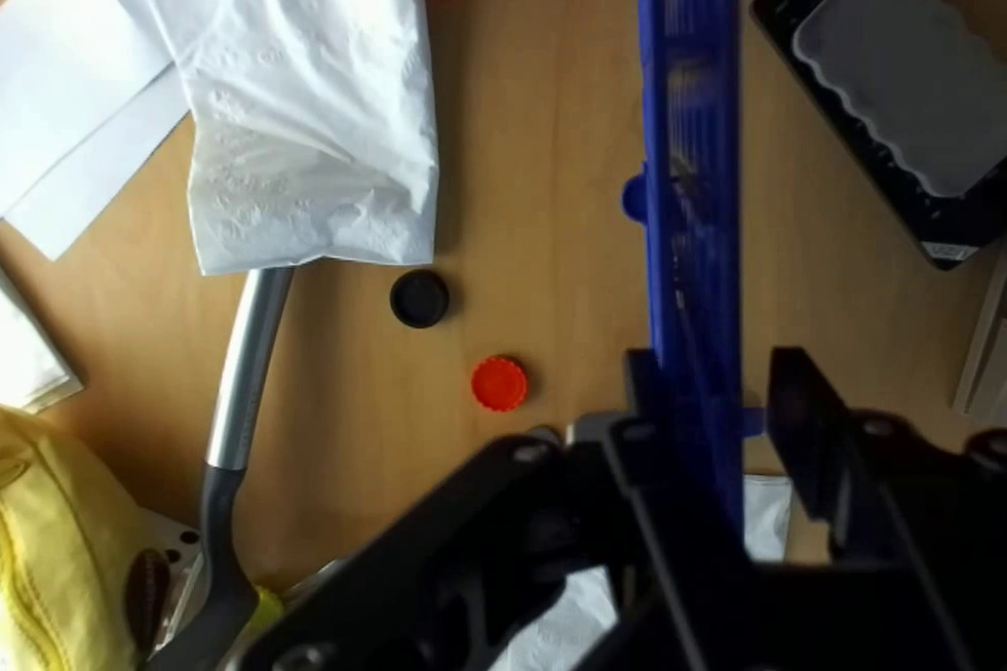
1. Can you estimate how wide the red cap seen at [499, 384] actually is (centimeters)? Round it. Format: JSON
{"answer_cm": 3}
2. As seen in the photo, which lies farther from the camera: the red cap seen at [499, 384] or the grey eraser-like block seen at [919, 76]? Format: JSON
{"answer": "red cap"}
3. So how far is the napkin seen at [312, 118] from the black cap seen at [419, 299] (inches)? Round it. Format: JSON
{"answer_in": 4}
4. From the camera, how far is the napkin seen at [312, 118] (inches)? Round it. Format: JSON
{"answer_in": 15}
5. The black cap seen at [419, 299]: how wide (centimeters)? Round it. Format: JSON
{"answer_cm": 3}
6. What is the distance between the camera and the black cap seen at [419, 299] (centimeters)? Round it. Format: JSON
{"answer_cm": 39}
